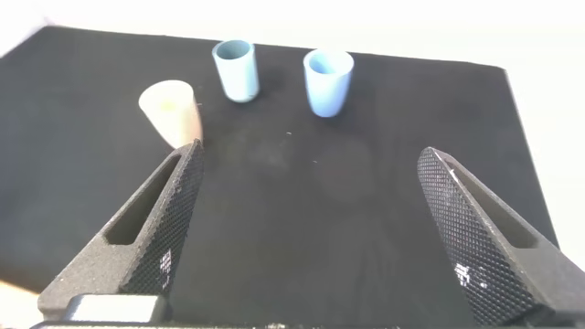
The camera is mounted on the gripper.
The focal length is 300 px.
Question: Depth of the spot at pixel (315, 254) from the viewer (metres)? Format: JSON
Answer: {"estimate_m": 0.401}

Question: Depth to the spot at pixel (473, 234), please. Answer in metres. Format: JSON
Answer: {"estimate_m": 0.090}

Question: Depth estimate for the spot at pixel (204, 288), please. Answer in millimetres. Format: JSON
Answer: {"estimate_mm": 380}

